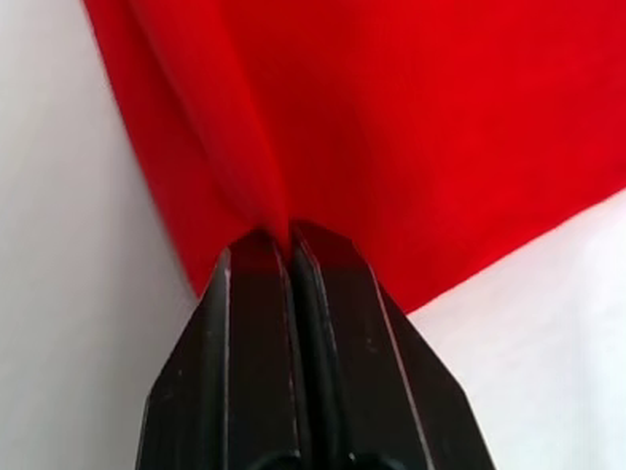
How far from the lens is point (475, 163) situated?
11.8cm

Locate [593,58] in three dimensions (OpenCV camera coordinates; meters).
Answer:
(0.055, -0.035, 0.124)

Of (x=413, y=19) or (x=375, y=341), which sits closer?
(x=375, y=341)

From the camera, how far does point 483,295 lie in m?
0.115

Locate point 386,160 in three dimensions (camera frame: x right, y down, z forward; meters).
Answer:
(0.013, -0.014, 0.116)

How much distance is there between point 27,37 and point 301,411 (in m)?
0.118

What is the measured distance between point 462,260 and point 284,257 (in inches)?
1.63

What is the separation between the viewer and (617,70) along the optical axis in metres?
0.124

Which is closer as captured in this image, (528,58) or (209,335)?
(209,335)

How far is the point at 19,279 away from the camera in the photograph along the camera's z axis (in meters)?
0.125

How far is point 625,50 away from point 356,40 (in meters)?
0.053

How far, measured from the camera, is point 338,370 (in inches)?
2.53

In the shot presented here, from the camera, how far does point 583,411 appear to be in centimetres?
11.1

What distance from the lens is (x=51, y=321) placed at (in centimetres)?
12.2

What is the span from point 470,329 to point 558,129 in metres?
0.041

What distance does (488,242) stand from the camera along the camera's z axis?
11.6 cm

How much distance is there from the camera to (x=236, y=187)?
11.2 cm

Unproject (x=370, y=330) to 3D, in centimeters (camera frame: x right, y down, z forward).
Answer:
(0.6, 1.0, 6.9)

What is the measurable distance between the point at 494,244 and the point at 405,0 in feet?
0.172

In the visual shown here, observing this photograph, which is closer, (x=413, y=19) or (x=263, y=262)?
(x=263, y=262)
